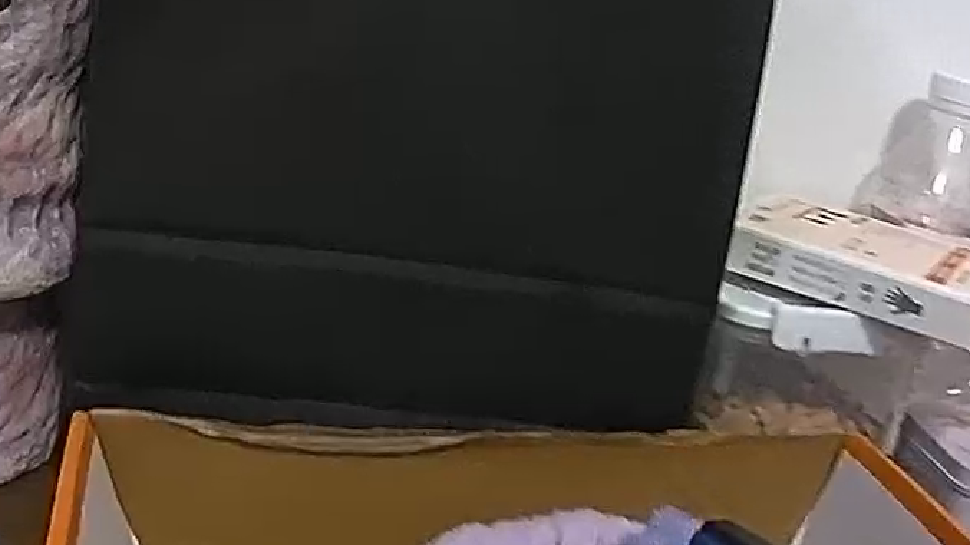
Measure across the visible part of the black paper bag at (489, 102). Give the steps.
Real size ≈ 24.7 cm
Edge pixels: (91, 47), (747, 139)
Size in pixels = √((747 - 91)² + (139 - 47)²) = 662 px
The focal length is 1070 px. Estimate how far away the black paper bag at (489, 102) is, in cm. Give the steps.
Depth = focal length · real size / size in pixels = 1070 · 24.7 / 662 = 39.9 cm
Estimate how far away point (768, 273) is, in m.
0.432
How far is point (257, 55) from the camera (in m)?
0.382
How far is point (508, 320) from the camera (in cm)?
41.0
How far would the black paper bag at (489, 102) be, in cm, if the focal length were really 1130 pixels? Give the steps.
Depth = focal length · real size / size in pixels = 1130 · 24.7 / 662 = 42.2 cm
